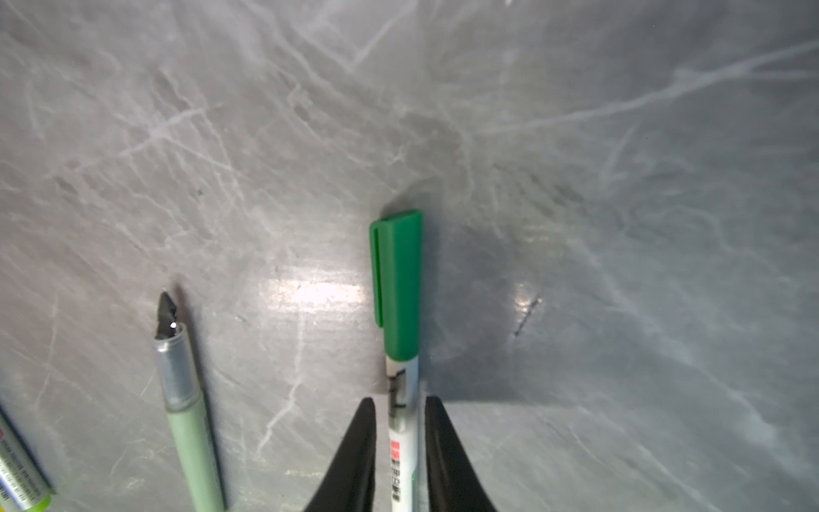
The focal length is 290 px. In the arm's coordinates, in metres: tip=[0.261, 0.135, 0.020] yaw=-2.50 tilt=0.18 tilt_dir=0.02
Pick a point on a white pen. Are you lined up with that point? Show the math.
White pen: at (402, 425)
Where the gripper would land: (397, 411)
Gap right in the image ≈ 0.001 m
Gap up in the image ≈ -0.003 m
Image right, in the arm's axes = (cos(yaw), sin(yaw)) = (cos(-2.50), sin(-2.50)) = (-0.801, -0.598)
Image up, in the arm's axes = (-sin(yaw), cos(yaw)) = (0.598, -0.801)
Move = gap right · image right + gap up · image up = 0.001 · (-0.801, -0.598) + (-0.003) · (0.598, -0.801) = (-0.003, 0.002) m
New position = tip + move = (0.261, 0.135) + (-0.003, 0.002) = (0.258, 0.137) m
Length of the move = √((-0.003)² + 0.002²) = 0.004 m
Lined up (within 0.02 m)? 0.004 < 0.02, so yes
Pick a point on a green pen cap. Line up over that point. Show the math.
Green pen cap: at (399, 284)
Where the gripper would land: (397, 411)
Gap right in the image ≈ 0.001 m
Gap up in the image ≈ 0.044 m
Image right, in the arm's axes = (cos(yaw), sin(yaw)) = (cos(-2.50), sin(-2.50)) = (-0.801, -0.598)
Image up, in the arm's axes = (-sin(yaw), cos(yaw)) = (0.598, -0.801)
Move = gap right · image right + gap up · image up = 0.001 · (-0.801, -0.598) + 0.044 · (0.598, -0.801) = (0.026, -0.036) m
New position = tip + move = (0.261, 0.135) + (0.026, -0.036) = (0.287, 0.099) m
Length of the move = √(0.026² + (-0.036)²) = 0.044 m
Lined up already (within 0.02 m)? 0.044 ≥ 0.02, so no
